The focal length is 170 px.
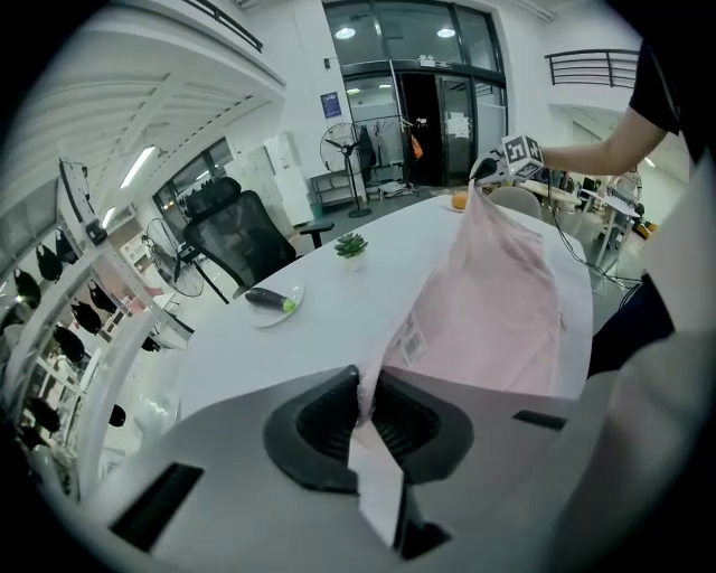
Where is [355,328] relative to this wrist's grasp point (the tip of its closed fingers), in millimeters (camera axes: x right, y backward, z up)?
(-14, -177, -20)

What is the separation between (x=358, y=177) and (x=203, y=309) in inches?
131.13

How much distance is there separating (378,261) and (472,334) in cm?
26.5

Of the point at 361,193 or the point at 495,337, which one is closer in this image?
the point at 495,337

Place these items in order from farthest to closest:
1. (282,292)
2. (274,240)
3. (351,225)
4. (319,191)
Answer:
1. (319,191)
2. (351,225)
3. (274,240)
4. (282,292)

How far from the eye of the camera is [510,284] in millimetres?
259

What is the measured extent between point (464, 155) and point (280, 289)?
4.309 meters

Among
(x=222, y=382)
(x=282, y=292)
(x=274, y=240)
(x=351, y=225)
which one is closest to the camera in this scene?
(x=222, y=382)

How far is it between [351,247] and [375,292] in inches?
4.25

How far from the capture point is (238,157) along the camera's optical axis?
2126 mm

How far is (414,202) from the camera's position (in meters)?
2.740

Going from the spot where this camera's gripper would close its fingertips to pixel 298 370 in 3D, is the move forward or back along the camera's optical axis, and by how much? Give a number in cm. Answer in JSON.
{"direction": "forward", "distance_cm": 13.7}

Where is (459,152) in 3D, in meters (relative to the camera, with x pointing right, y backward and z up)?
(2.082, -2.642, 2.766)

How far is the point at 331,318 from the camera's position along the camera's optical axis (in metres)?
0.312

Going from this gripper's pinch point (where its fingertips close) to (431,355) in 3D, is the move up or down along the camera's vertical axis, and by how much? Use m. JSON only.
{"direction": "down", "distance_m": 0.041}

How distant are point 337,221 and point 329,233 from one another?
0.409m

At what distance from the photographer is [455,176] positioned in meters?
2.972

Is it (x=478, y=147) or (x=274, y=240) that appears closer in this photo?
(x=274, y=240)

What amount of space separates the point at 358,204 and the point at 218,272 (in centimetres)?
270.0

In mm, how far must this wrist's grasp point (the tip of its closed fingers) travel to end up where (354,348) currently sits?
158

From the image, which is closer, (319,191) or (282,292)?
(282,292)

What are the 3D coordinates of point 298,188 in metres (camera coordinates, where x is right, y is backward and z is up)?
(-1.048, -2.596, 1.692)

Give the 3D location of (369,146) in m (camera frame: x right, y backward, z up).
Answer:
(0.193, -2.438, 2.441)

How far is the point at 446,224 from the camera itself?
48.8 centimetres

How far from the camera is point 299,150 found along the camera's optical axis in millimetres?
2442

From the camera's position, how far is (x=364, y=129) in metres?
2.268

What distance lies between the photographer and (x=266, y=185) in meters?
2.518
